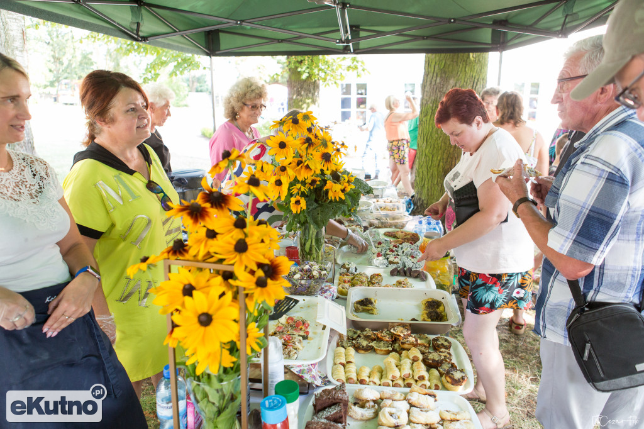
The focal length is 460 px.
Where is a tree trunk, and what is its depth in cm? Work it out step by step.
Pixel: (433, 136)
Opposite edges: (419, 213), (457, 53)
Size in the image = √((457 − 419)² + (213 − 53)²) = 164 px
Actual size ≈ 153.8 cm
Distance = focal length × actual size ÷ size in the image = 460 × 153.8 ÷ 164 = 431.4 cm
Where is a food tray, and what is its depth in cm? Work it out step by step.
Pixel: (353, 423)
Opposite edges: (300, 411), (470, 405)
Size in the image = √((470 − 300)² + (411 − 405)²) = 170 px
Actual size ≈ 45.0 cm
Distance = focal length × actual size ÷ size in the image = 460 × 45.0 ÷ 170 = 121.8 cm
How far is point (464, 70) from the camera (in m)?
4.098
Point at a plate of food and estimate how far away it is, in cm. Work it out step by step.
Pixel: (385, 408)
Opposite edges: (302, 408), (473, 409)
Size in the image = √((473 − 302)² + (409 − 408)²) = 171 px
Actual size ≈ 44.2 cm
Distance = focal length × actual size ÷ size in the image = 460 × 44.2 ÷ 171 = 118.9 cm
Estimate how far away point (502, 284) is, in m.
1.800
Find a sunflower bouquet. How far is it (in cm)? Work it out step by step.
Pixel: (221, 289)
Opposite edges: (209, 426), (234, 150)
Size in the image = √((234 − 209)² + (426 − 150)²) = 277 px
Actual size ≈ 51.4 cm
Distance = focal length × actual size ÷ size in the image = 460 × 51.4 ÷ 277 = 85.4 cm
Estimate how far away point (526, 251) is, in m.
1.815
